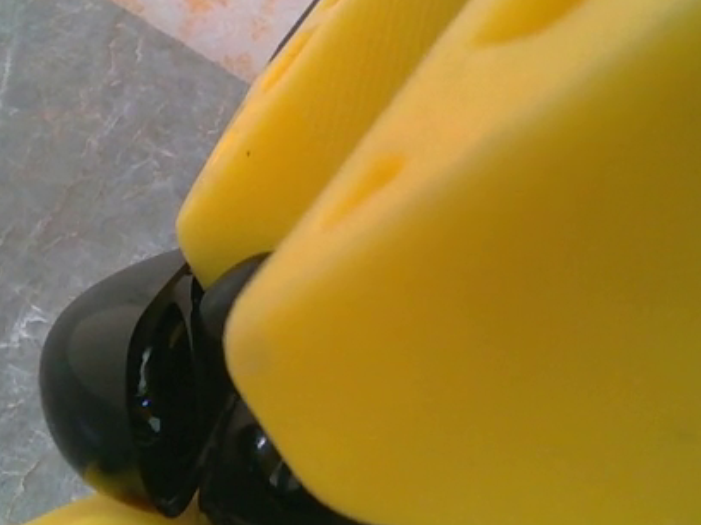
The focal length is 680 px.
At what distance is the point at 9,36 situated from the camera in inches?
18.76

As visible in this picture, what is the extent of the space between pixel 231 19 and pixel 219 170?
620mm

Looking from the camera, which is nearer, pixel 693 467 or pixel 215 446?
pixel 693 467

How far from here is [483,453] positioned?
3.8 cm

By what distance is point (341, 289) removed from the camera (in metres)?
0.04

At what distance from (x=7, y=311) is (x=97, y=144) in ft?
0.53

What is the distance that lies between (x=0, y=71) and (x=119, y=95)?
0.08 metres

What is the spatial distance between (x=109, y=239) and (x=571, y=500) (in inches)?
14.34

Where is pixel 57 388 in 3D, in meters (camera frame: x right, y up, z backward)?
(-0.028, -0.012, -0.062)

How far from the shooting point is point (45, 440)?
0.876ft

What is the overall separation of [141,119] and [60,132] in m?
0.07

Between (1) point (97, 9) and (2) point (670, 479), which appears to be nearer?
(2) point (670, 479)

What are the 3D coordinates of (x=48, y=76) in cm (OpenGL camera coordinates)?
(-21.6, 13.3, -46.2)

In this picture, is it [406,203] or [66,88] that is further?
[66,88]

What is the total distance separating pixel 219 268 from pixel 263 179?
1.1 centimetres

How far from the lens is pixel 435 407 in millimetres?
38

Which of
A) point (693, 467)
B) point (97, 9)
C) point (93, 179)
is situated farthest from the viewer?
point (97, 9)

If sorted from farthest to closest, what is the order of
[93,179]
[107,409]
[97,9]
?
[97,9] → [93,179] → [107,409]

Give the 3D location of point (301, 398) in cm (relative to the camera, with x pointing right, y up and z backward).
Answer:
(-0.3, -0.8, -4.0)

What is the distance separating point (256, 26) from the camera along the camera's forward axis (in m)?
0.64

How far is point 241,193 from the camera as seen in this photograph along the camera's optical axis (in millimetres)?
71

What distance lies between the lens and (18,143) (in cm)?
39.4

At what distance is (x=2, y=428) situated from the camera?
0.859 feet
